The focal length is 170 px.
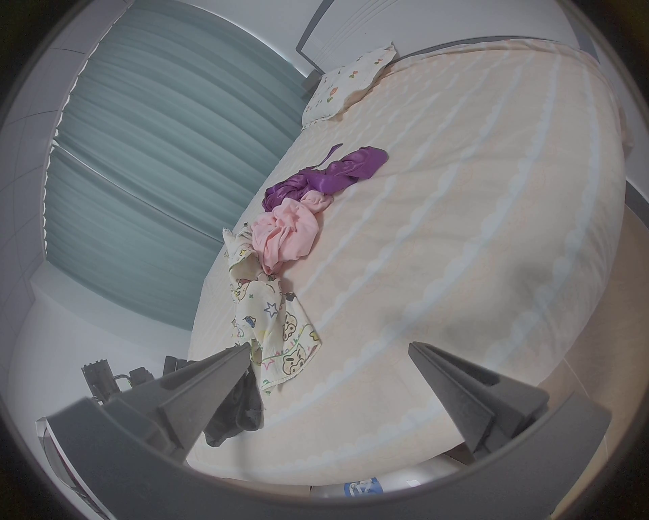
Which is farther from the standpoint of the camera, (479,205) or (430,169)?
(430,169)

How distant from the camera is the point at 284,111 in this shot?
1200mm

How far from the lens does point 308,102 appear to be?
122.7cm

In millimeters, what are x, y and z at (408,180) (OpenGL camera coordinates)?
(118, 111, -219)

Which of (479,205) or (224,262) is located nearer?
(479,205)

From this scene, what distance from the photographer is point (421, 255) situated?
0.552ft

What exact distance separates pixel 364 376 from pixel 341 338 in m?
0.053

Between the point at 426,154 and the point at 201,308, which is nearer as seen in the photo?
the point at 426,154

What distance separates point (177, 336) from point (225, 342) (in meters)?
2.425

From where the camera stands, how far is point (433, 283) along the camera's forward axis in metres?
0.148

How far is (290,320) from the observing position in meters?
0.274

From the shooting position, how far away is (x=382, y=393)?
13.5 cm

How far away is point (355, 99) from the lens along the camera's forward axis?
0.529 metres

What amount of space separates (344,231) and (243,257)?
0.176 m

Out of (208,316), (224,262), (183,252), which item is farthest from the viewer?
(183,252)

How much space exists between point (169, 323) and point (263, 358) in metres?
2.790

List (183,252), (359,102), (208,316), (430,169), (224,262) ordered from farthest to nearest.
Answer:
(183,252), (224,262), (208,316), (359,102), (430,169)

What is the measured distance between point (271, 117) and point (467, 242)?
5.556 feet

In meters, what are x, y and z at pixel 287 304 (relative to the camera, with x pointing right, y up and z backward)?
(-0.063, -0.075, -0.292)

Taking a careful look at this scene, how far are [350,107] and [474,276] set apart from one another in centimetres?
73.4

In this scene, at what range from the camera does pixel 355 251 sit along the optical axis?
9.55 inches

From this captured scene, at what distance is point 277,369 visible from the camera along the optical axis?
8.91 inches

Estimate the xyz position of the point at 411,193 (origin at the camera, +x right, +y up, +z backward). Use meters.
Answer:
(0.115, 0.088, -0.207)
